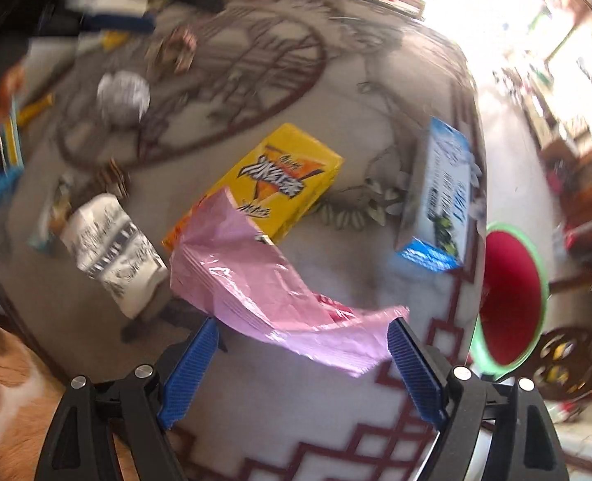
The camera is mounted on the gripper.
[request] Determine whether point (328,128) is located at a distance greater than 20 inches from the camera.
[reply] No.
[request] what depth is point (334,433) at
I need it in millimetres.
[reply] The depth is 149 millimetres.
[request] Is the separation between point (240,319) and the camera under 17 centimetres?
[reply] Yes.
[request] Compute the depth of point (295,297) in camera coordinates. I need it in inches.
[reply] Its depth is about 5.1 inches.
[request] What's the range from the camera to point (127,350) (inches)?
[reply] Roughly 6.2 inches.
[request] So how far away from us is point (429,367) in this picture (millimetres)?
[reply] The depth is 69 millimetres.
